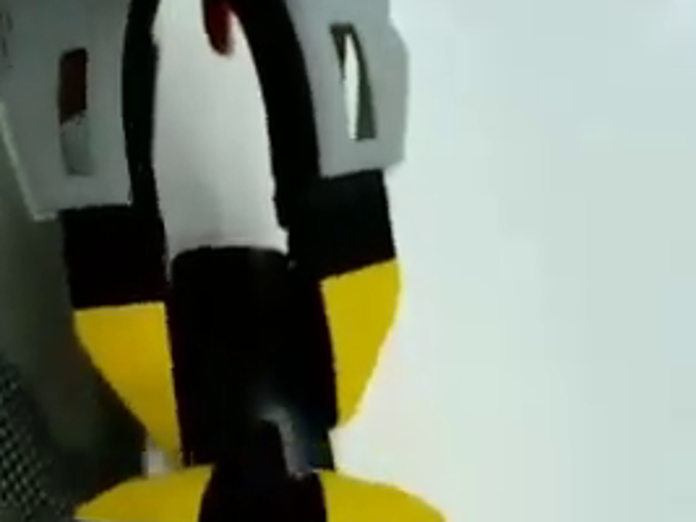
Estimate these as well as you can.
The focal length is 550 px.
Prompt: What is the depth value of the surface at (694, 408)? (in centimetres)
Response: around 17.7 centimetres

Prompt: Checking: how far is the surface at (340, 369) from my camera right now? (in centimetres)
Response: around 13.2 centimetres

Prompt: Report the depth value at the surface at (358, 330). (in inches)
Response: around 5.1 inches

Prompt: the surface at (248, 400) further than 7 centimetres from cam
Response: yes

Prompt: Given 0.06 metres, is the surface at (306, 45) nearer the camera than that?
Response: no

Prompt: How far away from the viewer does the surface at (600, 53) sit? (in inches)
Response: around 12.2 inches

